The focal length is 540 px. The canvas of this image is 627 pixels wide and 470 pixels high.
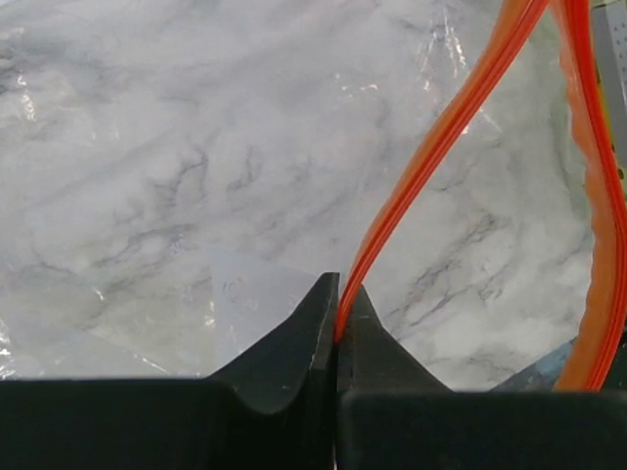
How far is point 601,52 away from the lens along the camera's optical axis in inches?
9.27

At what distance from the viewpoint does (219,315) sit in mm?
306

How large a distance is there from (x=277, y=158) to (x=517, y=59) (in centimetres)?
15.6

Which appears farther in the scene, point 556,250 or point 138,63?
point 556,250

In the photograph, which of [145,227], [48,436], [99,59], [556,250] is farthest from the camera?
[556,250]

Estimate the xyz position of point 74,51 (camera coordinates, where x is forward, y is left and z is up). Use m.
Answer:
(0.260, 0.111, 0.086)

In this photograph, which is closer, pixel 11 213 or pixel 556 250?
pixel 11 213

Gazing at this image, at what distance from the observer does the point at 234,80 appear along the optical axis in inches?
10.97

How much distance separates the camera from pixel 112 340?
0.296 meters

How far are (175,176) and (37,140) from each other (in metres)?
0.064

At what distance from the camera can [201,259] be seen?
11.69 inches

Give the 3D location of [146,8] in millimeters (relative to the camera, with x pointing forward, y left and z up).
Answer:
(262, 79, 108)

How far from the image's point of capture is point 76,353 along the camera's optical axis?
294mm

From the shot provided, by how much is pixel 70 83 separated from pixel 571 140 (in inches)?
11.33

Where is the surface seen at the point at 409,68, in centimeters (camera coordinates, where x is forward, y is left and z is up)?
(29.7, -5.4, 9.4)

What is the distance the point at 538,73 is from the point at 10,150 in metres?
0.290

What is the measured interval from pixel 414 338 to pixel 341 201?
10.3cm

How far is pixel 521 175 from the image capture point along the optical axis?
0.330 meters

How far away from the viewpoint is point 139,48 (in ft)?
0.872

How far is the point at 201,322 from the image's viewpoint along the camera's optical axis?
30.5 cm

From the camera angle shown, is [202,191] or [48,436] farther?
[202,191]

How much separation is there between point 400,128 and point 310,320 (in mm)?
216

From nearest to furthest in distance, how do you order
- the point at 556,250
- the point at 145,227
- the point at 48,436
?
the point at 48,436, the point at 145,227, the point at 556,250
